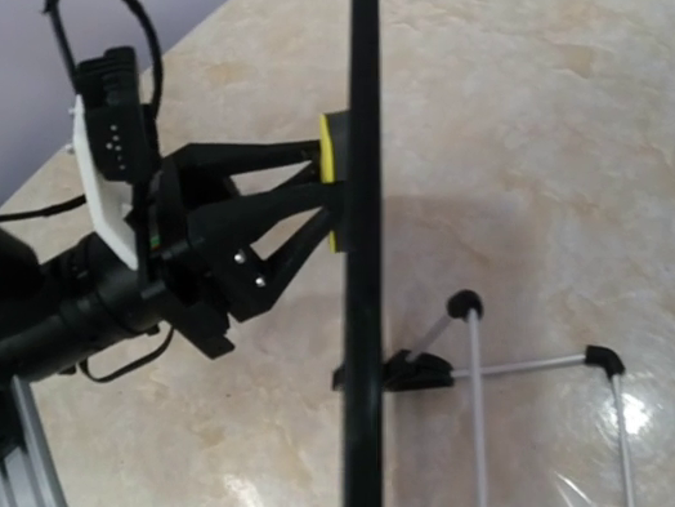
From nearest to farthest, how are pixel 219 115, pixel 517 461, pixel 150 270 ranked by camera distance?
pixel 150 270
pixel 517 461
pixel 219 115

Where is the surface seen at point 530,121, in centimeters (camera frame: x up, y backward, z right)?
(9.2, -44.5, 13.4)

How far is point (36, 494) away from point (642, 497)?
0.45 m

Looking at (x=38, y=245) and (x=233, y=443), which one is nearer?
(x=233, y=443)

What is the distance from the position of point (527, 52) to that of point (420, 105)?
0.09 metres

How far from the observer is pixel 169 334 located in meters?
0.47

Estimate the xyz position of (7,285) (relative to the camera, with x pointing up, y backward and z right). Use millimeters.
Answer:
(-15, -285, -153)

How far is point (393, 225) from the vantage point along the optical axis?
457mm

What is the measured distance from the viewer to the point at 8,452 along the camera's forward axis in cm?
51.6

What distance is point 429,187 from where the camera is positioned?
45.7cm

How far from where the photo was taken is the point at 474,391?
377mm

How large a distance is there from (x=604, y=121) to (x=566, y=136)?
0.03 m

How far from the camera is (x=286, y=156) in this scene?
32.5 centimetres

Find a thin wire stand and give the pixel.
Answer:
(505, 368)

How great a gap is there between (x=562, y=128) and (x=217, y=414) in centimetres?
31.1

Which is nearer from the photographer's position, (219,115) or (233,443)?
(233,443)

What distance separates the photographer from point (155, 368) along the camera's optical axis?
49.0cm

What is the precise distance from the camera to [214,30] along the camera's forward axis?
2.092 ft
